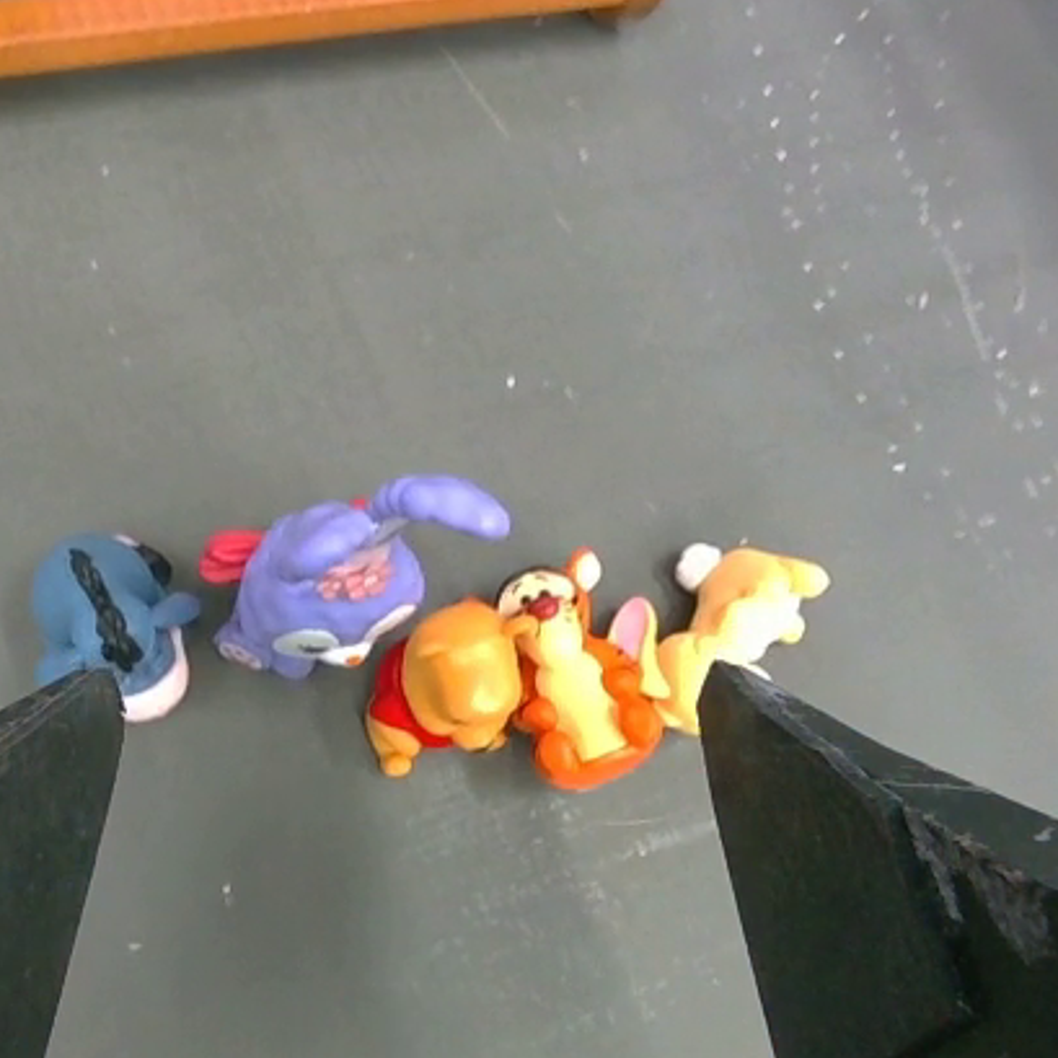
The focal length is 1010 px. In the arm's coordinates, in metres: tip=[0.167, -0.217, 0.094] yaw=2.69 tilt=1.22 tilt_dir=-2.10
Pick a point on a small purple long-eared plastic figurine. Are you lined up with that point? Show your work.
Small purple long-eared plastic figurine: at (329, 580)
Going straight down, the gripper lands at: (333, 769)
Offset right in the picture ≈ -0.009 m
Offset up in the picture ≈ 0.023 m
Picture right, in the arm's axes = (cos(yaw), sin(yaw)) = (cos(2.69), sin(2.69)) = (-0.900, 0.436)
Picture up, in the arm's axes = (-sin(yaw), cos(yaw)) = (-0.436, -0.900)
Move = offset right × picture right + offset up × picture up = -0.009 × (-0.900, 0.436) + 0.023 × (-0.436, -0.900) = (-0.002, -0.025) m
Goal = tip + move = (0.167, -0.217) + (-0.002, -0.025) = (0.165, -0.242) m
Distance to move = √((-0.002)² + (-0.025)²) = 0.025 m
Lined up (within 0.02 m)? 0.025 ≥ 0.02, so no
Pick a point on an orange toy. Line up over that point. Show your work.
Orange toy: at (596, 728)
Going straight down, the gripper lands at: (333, 769)
Offset right in the picture ≈ 0.052 m
Offset up in the picture ≈ 0.007 m
Picture right, in the arm's axes = (cos(yaw), sin(yaw)) = (cos(2.69), sin(2.69)) = (-0.900, 0.436)
Picture up, in the arm's axes = (-sin(yaw), cos(yaw)) = (-0.436, -0.900)
Move = offset right × picture right + offset up × picture up = 0.052 × (-0.900, 0.436) + 0.007 × (-0.436, -0.900) = (-0.050, 0.016) m
Goal = tip + move = (0.167, -0.217) + (-0.050, 0.016) = (0.117, -0.201) m
Distance to move = √((-0.050)² + 0.016²) = 0.052 m
Lined up already (within 0.02 m)? 0.052 ≥ 0.02, so no
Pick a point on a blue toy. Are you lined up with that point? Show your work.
Blue toy: at (107, 611)
Going straight down, the gripper lands at: (333, 769)
Offset right in the picture ≈ -0.048 m
Offset up in the picture ≈ 0.021 m
Picture right, in the arm's axes = (cos(yaw), sin(yaw)) = (cos(2.69), sin(2.69)) = (-0.900, 0.436)
Picture up, in the arm's axes = (-sin(yaw), cos(yaw)) = (-0.436, -0.900)
Move = offset right × picture right + offset up × picture up = -0.048 × (-0.900, 0.436) + 0.021 × (-0.436, -0.900) = (0.034, -0.040) m
Goal = tip + move = (0.167, -0.217) + (0.034, -0.040) = (0.201, -0.257) m
Distance to move = √(0.034² + (-0.040)²) = 0.052 m
Lined up (within 0.02 m)? 0.052 ≥ 0.02, so no
